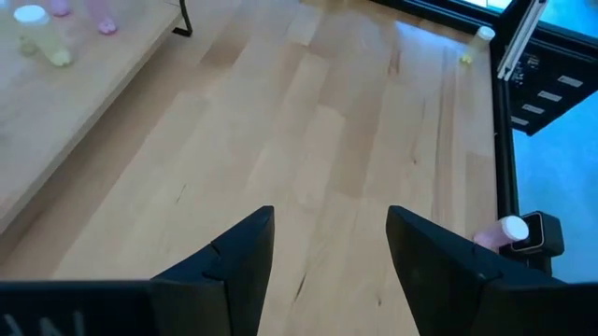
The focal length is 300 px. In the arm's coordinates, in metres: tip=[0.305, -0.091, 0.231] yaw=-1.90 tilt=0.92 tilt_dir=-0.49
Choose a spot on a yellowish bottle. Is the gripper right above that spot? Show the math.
Yellowish bottle: at (34, 20)
Spot straight below the gripper: (264, 309)
Gap right in the picture: about -0.261 m
Gap up in the picture: about 0.250 m
Picture right, in the arm's axes = (cos(yaw), sin(yaw)) = (cos(-1.90), sin(-1.90)) = (-0.323, -0.946)
Picture up, in the arm's axes = (-sin(yaw), cos(yaw)) = (0.946, -0.323)
Move = gap right * picture right + gap up * picture up = -0.261 * (-0.323, -0.946) + 0.250 * (0.946, -0.323) = (0.321, 0.166) m
New position = tip + move = (0.305, -0.091) + (0.321, 0.166) = (0.626, 0.075) m
Length of the move = sqrt(0.321^2 + 0.166^2) = 0.361 m
Lined up (within 0.02 m)? 0.361 >= 0.02, so no
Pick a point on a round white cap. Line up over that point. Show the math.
Round white cap: at (516, 229)
Spot straight below the gripper: (264, 309)
Gap right in the picture: about 0.264 m
Gap up in the picture: about 0.078 m
Picture right, in the arm's axes = (cos(yaw), sin(yaw)) = (cos(-1.90), sin(-1.90)) = (-0.323, -0.946)
Picture up, in the arm's axes = (-sin(yaw), cos(yaw)) = (0.946, -0.323)
Move = gap right * picture right + gap up * picture up = 0.264 * (-0.323, -0.946) + 0.078 * (0.946, -0.323) = (-0.011, -0.275) m
New position = tip + move = (0.305, -0.091) + (-0.011, -0.275) = (0.294, -0.366) m
Length of the move = sqrt((-0.011)^2 + (-0.275)^2) = 0.275 m
Lined up before the move (within 0.02 m)? 0.275 >= 0.02, so no
